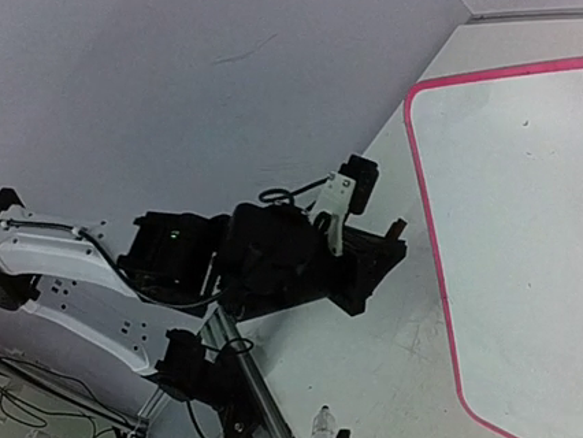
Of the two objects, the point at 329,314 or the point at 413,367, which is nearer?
the point at 413,367

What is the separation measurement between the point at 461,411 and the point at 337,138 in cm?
55.5

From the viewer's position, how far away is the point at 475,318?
317 millimetres

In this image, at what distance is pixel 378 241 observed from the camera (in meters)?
0.488

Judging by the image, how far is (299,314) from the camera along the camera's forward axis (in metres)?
0.704

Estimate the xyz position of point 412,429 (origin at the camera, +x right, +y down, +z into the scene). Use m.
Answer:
(0.121, 0.212, 0.432)

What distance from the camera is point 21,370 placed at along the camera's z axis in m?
0.735

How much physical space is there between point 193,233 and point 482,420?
0.984ft

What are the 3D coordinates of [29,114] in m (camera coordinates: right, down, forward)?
(-0.411, -0.164, 0.651)

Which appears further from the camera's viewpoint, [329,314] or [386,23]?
[386,23]

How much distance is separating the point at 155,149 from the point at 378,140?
1.250 ft

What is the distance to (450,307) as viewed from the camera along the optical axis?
0.338 metres

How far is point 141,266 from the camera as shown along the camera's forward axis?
39.1 cm

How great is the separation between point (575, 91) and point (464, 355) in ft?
0.742

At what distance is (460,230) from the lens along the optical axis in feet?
0.991

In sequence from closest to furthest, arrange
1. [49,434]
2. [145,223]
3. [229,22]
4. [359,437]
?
[145,223], [359,437], [229,22], [49,434]

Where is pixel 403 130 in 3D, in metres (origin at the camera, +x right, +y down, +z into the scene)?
(0.186, -0.148, 0.765)

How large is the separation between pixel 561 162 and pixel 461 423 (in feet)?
0.935

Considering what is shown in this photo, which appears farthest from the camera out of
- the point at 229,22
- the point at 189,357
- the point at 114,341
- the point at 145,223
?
the point at 229,22

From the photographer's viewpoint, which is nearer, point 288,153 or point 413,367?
point 413,367

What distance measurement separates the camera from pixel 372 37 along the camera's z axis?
0.809 meters

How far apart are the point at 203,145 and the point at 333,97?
244mm

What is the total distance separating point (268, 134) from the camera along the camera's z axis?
797mm
